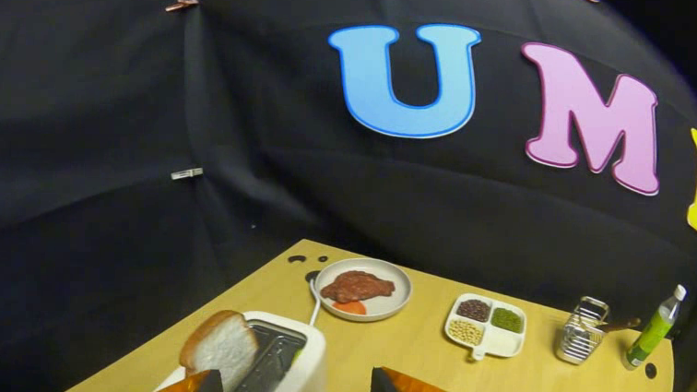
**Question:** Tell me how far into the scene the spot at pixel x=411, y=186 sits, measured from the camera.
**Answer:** Roughly 70.8 cm

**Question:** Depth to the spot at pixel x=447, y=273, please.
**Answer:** Roughly 71.7 cm

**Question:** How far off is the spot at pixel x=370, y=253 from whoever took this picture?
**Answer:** Roughly 81.2 cm

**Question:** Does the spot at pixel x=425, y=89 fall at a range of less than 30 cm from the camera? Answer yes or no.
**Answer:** No

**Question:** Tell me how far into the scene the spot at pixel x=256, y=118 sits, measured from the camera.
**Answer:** Roughly 84.4 cm

